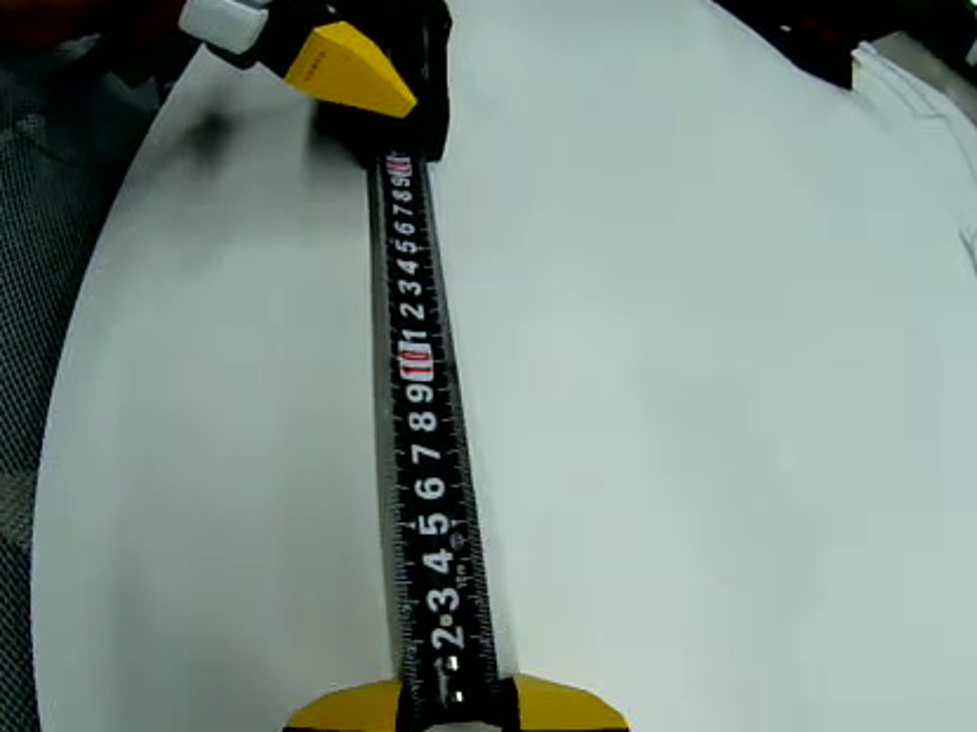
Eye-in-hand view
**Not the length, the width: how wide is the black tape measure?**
2.3 cm

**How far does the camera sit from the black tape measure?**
10.7 cm

